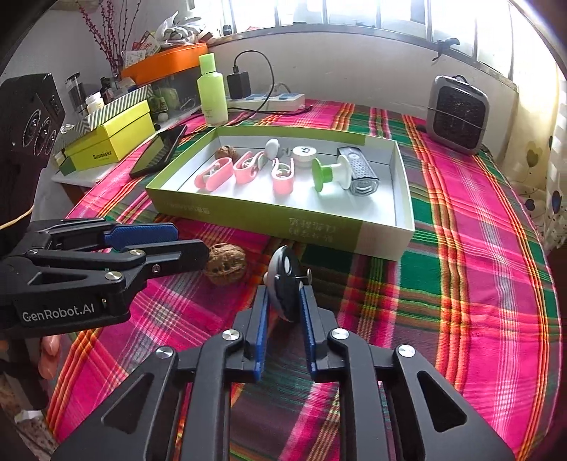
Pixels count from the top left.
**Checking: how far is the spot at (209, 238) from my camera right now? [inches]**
About 7.2 in

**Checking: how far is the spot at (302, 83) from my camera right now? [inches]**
About 19.7 in

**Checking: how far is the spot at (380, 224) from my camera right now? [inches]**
About 5.1 in

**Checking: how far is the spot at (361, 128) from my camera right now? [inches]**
About 12.7 in

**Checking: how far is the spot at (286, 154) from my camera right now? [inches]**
About 10.2 in

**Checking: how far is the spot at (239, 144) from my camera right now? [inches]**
About 11.1 in

